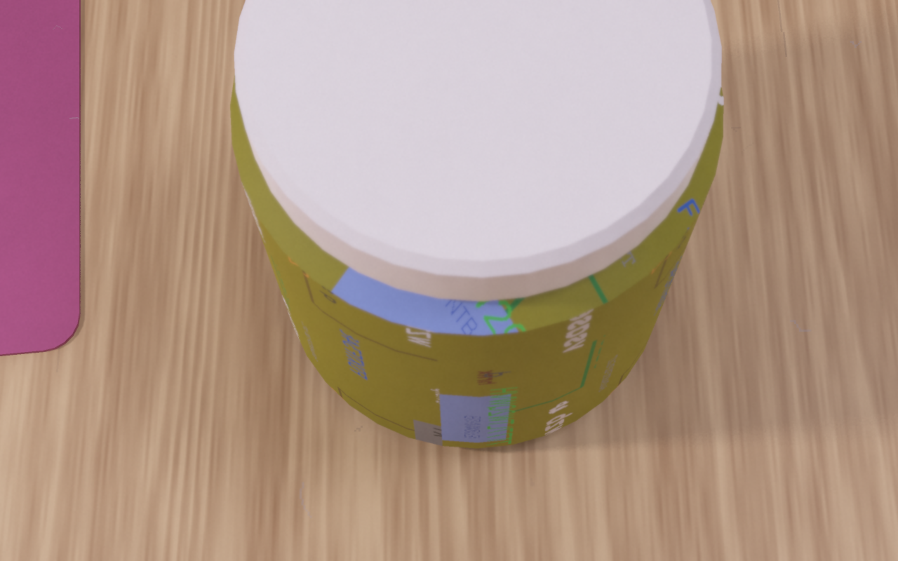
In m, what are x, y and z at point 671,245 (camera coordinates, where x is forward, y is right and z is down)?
(0.235, 0.039, -0.006)

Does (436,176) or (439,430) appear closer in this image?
(436,176)

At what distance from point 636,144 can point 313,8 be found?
5.9cm

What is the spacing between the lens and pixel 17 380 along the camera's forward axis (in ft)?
1.04

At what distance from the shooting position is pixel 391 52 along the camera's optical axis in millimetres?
227

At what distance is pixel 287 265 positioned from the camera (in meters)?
0.24

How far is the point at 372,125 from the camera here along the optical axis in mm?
222

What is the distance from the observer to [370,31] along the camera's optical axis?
228mm

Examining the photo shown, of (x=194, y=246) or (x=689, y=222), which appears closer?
(x=689, y=222)

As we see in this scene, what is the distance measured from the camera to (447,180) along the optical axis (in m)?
0.22

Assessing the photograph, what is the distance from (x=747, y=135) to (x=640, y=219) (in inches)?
5.15

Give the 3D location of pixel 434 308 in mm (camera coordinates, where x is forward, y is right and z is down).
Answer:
(229, -2, 5)

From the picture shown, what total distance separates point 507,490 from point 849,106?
13.1 centimetres

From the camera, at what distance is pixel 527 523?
304 mm

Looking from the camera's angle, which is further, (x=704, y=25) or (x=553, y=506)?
(x=553, y=506)

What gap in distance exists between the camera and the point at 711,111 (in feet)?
0.73

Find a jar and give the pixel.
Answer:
(476, 195)

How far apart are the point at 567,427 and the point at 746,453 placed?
41 millimetres
